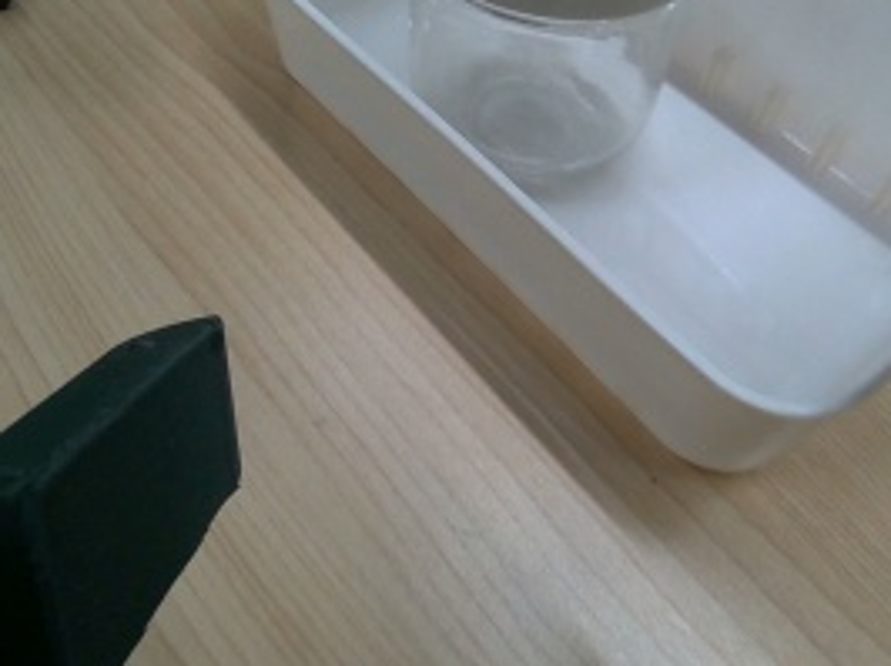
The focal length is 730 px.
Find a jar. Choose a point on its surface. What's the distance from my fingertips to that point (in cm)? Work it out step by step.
Where the fingertips would meet: at (565, 346), depth ≈ 11.2 cm
Jar: at (554, 41), depth ≈ 18.4 cm
Ahead = object depth − fingertip depth = 18.4 − 11.2 = 7.2 cm
Right of the fingertips ≈ 0.3 cm
Down from the fingertips ≈ -7.3 cm
Straight-line distance = √(ahead² + right² + down²) = √(7.2² + 0.3² + (-7.3)²) = 10.3 cm
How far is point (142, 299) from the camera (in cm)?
20.5
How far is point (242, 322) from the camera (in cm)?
20.4
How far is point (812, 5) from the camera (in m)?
0.236
